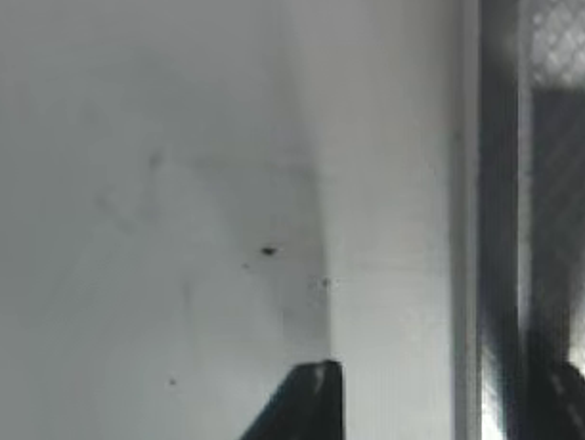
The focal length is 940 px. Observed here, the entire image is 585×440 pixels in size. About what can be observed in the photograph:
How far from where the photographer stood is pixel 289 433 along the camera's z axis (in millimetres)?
98

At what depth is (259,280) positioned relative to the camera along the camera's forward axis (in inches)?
5.00

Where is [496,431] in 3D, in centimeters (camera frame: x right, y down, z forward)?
(2.8, 2.9, 13.0)

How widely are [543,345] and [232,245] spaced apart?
4.4 cm

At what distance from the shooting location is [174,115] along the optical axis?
0.120 m

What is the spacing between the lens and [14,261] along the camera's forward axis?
0.426 feet

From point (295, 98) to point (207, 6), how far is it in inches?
0.60

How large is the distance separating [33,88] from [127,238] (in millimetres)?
22

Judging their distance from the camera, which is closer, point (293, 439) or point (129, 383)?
point (293, 439)

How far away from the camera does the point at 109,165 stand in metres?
0.123

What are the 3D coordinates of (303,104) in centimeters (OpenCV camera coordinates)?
(0.1, -1.4, 11.8)

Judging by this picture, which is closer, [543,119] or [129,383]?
[543,119]

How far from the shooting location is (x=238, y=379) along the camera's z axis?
133mm

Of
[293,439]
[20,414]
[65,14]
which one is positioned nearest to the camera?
[293,439]

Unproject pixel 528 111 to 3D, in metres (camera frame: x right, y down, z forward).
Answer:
(0.029, -0.013, 0.113)

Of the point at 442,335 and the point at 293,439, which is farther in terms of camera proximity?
the point at 442,335

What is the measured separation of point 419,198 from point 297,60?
0.077ft

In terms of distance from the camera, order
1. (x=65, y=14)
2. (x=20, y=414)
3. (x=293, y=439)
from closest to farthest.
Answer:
(x=293, y=439), (x=65, y=14), (x=20, y=414)

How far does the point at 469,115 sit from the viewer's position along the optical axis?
0.378 feet

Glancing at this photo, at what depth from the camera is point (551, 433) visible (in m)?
0.095

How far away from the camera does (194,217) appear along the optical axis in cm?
12.5

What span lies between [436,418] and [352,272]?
2.5cm
